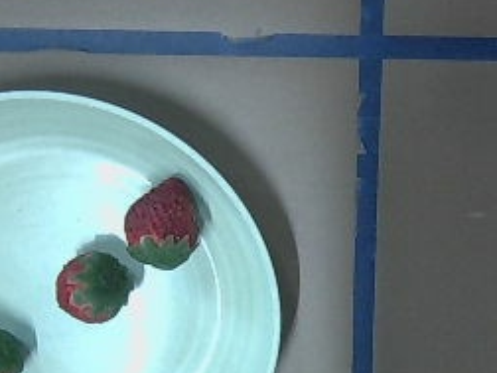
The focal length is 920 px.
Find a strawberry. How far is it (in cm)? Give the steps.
Position in the image: (162, 223)
Edges: (129, 251), (196, 206)
Span in the image = sqrt((196 - 129)**2 + (251 - 206)**2) = 81 px
Actual span ~ 3.4 cm
Depth = focal length * actual span / span in the image = 920 * 3.4 / 81 = 38.6 cm
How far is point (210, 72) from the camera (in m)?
0.396
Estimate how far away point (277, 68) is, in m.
0.396
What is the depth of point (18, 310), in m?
0.428
